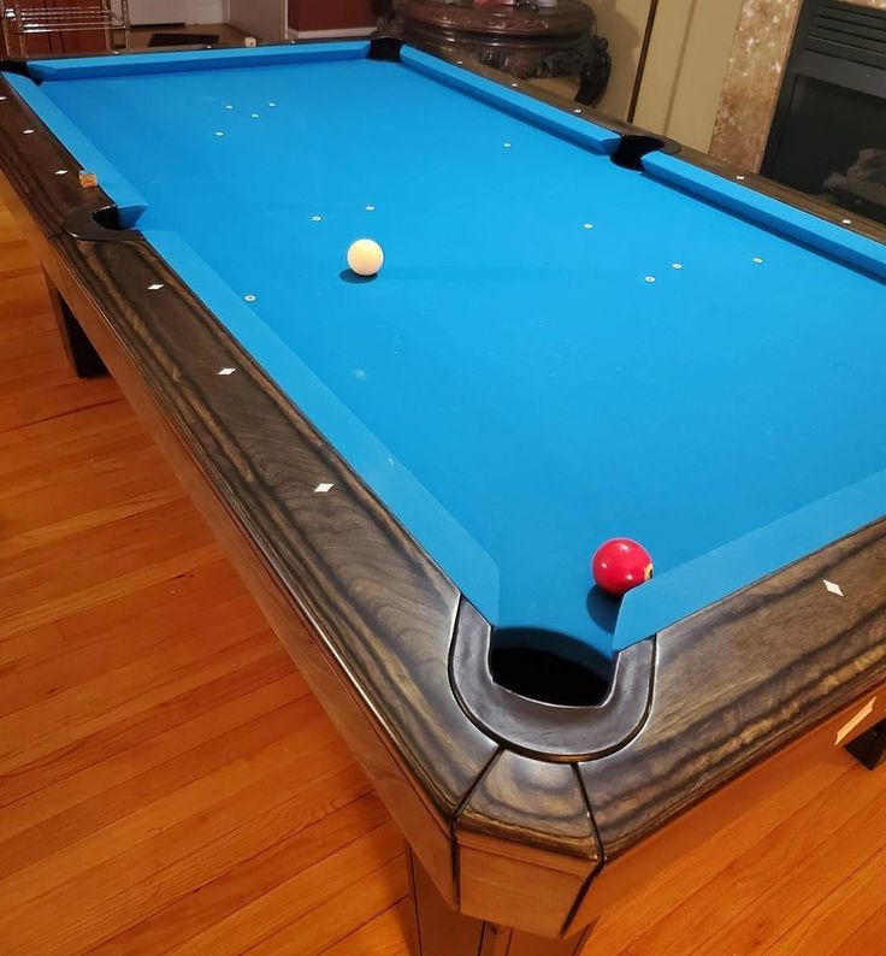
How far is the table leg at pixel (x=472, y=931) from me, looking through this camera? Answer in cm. 133.6 cm
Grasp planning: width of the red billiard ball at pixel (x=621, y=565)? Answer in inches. 2.2 in
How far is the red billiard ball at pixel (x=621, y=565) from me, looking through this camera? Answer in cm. 124.3 cm
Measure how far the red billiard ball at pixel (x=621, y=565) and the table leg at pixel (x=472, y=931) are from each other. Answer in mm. 407 mm
